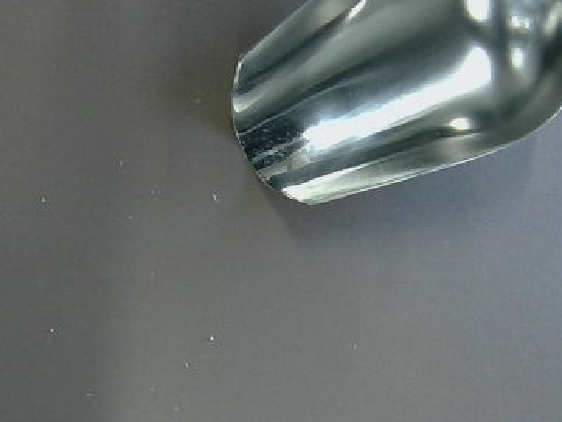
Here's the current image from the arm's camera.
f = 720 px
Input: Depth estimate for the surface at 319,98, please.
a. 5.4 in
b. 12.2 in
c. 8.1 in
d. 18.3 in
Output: b
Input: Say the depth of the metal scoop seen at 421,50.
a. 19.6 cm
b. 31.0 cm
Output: b
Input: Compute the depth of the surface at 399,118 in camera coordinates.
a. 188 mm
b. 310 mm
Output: b
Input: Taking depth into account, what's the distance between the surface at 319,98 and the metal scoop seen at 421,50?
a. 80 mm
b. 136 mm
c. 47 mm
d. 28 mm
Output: c
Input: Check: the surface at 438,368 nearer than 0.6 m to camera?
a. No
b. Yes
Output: b
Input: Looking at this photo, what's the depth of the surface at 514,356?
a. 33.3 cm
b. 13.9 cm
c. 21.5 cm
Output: a
